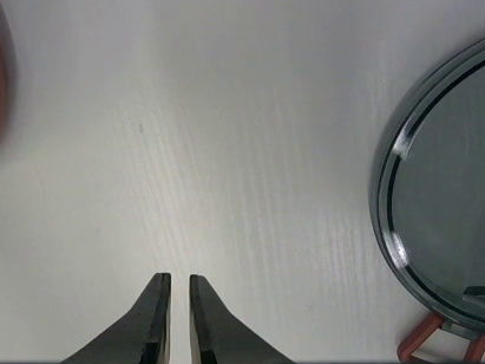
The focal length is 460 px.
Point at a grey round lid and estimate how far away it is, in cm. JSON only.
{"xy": [464, 207], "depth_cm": 20.6}
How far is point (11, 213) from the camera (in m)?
0.282
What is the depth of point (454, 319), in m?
0.223
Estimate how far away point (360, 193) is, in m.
0.224
